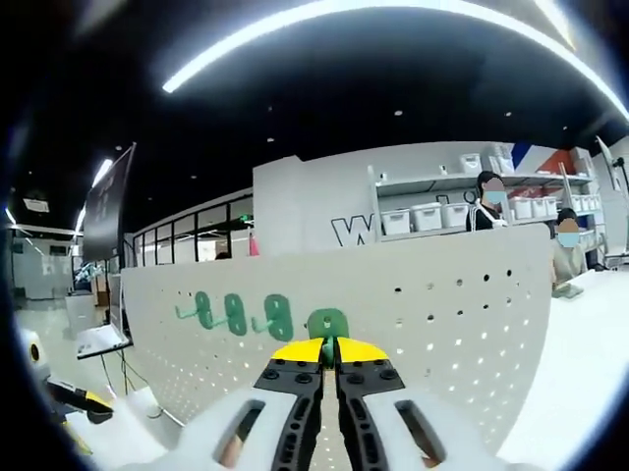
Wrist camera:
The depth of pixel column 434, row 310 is 0.14m.
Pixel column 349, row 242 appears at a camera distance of 2.64m.
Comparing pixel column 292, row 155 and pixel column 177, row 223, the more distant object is pixel column 177, row 223.
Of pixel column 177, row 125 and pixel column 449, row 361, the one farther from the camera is pixel column 177, row 125.
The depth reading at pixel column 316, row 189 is 2.80m.
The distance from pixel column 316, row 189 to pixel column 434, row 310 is 2.78m.
